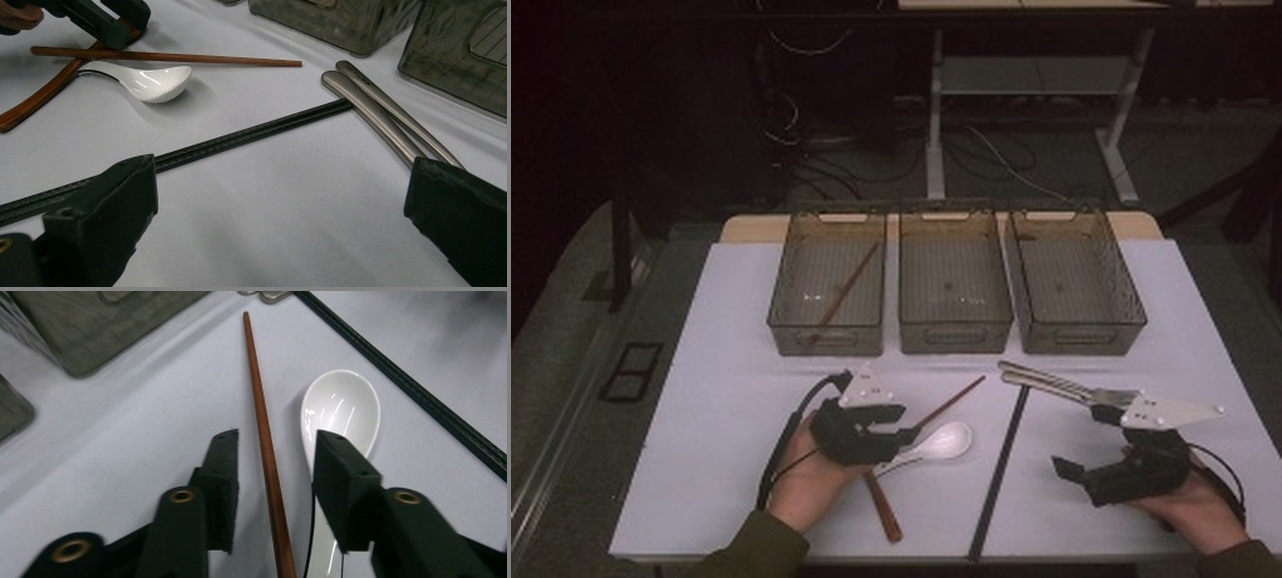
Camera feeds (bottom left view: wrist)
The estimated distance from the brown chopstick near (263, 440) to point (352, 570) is 2.8 inches.
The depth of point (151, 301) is 6.7 inches.
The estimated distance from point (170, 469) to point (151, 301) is 4.3 inches.
